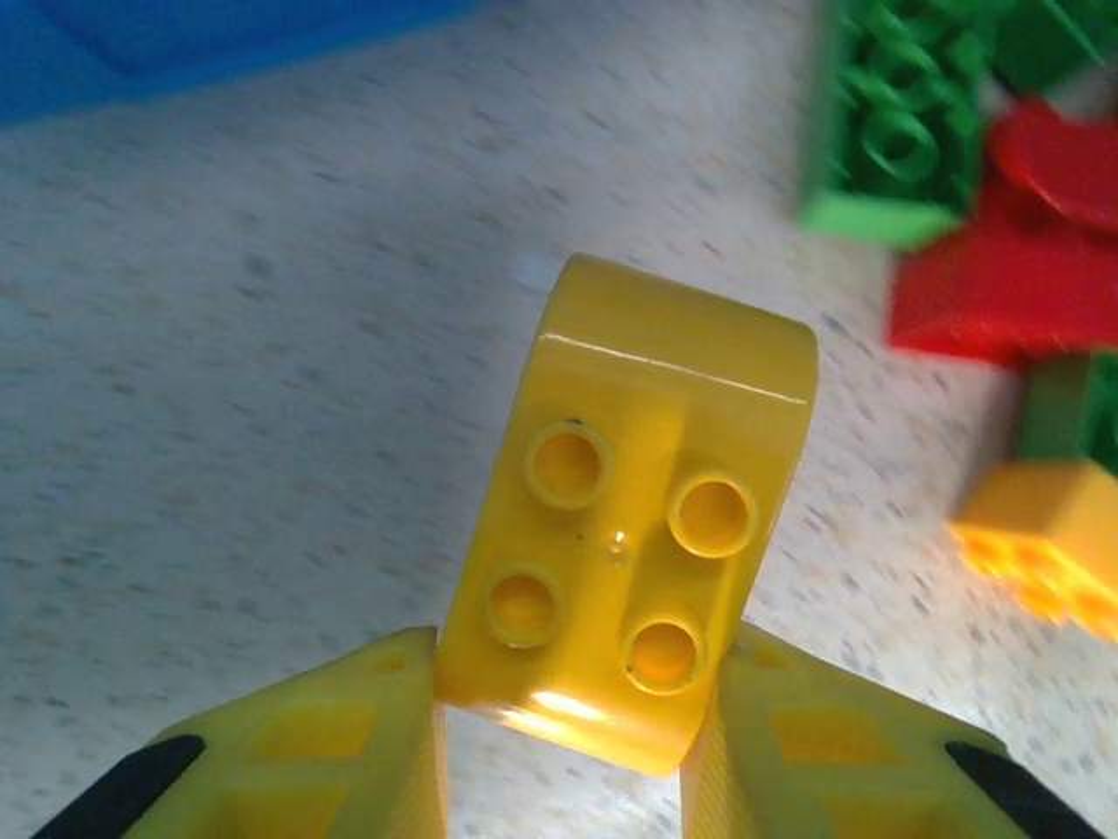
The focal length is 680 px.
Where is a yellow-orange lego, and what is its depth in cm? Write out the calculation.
Position in the image: (657, 429)
Edge pixels: (553, 739), (702, 291)
Size in pixels = sqrt((702 - 553)^2 + (739 - 291)^2) = 472 px
True size: about 5.9 cm
Distance from the camera = focal length * true size / size in pixels = 680 * 5.9 / 472 = 8.5 cm
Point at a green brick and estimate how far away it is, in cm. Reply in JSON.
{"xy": [1069, 420], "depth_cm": 14.2}
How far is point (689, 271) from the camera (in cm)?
16.1
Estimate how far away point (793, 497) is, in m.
0.16
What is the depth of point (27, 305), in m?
0.15
